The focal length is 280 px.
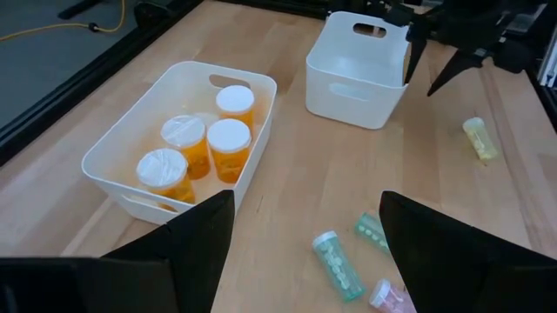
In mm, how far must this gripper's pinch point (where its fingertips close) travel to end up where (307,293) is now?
189

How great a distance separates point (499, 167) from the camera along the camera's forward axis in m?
0.384

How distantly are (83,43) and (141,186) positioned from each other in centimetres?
236.7

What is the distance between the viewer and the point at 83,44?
203.9 cm

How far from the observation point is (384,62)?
509 mm

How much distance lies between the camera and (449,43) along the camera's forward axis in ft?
1.102

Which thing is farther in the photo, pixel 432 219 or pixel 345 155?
pixel 345 155

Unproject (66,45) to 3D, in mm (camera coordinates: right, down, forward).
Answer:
(-1553, -824, 2019)

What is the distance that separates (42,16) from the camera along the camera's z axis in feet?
7.520

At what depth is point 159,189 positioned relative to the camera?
0.254 m

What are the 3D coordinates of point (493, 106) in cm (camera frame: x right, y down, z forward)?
(36.0, -9.0, 47.4)

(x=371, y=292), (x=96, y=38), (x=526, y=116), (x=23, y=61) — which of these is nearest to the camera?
(x=371, y=292)

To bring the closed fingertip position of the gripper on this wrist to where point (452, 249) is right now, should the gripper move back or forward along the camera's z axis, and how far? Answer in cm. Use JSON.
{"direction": "back", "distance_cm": 4.2}

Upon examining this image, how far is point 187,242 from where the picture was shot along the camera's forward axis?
68 millimetres

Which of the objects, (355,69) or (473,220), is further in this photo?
(355,69)

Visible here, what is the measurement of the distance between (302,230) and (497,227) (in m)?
0.228

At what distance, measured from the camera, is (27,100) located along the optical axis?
161.6 centimetres

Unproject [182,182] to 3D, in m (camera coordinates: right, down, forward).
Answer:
(-0.093, 0.022, 0.266)

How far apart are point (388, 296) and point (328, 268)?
0.056 metres

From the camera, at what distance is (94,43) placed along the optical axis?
2.056m

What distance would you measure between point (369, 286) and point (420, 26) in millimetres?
332

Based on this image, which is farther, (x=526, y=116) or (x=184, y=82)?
(x=526, y=116)

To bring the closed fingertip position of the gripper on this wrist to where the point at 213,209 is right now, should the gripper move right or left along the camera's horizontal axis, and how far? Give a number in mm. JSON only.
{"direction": "left", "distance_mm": 31}

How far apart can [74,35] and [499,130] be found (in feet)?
8.885

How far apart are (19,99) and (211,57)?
5.827 ft

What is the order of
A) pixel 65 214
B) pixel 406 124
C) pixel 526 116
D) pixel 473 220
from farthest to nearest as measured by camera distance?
1. pixel 526 116
2. pixel 406 124
3. pixel 473 220
4. pixel 65 214

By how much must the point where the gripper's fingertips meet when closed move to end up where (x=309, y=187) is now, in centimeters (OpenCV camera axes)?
(2.5, 1.5, 23.5)
